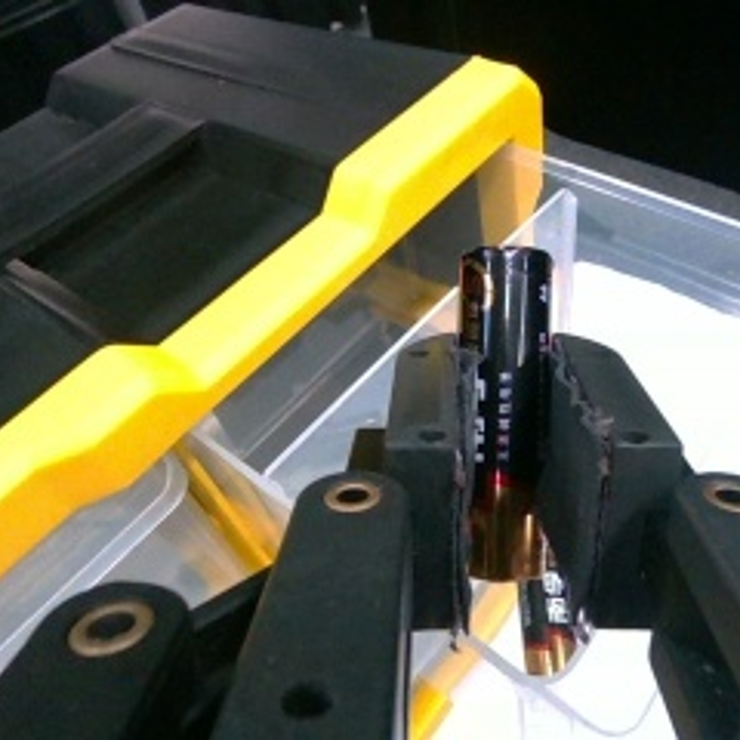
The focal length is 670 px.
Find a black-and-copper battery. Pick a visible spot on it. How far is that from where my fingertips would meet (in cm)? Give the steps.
Where the fingertips would meet: at (501, 409), depth ≈ 11.2 cm
Black-and-copper battery: at (507, 272), depth ≈ 9.7 cm
Forward = object depth - fingertip depth = 9.7 - 11.2 = -1.5 cm
Right of the fingertips ≈ -0.1 cm
Down from the fingertips ≈ -2.1 cm
Total distance = sqrt(forward^2 + right^2 + down^2) = sqrt((-1.5)^2 + (-0.1)^2 + (-2.1)^2) = 2.6 cm
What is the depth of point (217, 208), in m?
0.170
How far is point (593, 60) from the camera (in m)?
1.310
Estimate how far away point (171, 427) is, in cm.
13.0
